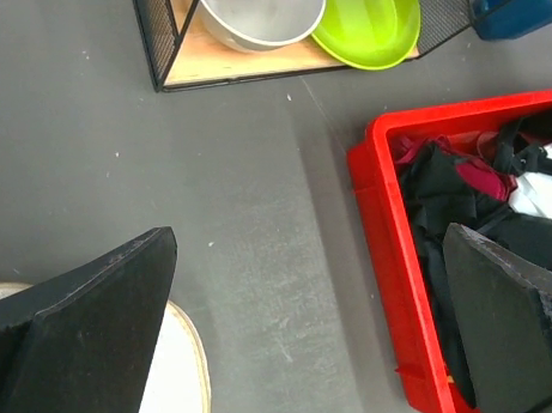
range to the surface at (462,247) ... 5.1 inches
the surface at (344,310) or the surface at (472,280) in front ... The surface at (472,280)
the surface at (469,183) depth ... 16.9 inches
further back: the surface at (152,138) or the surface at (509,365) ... The surface at (152,138)
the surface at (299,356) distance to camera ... 16.8 inches
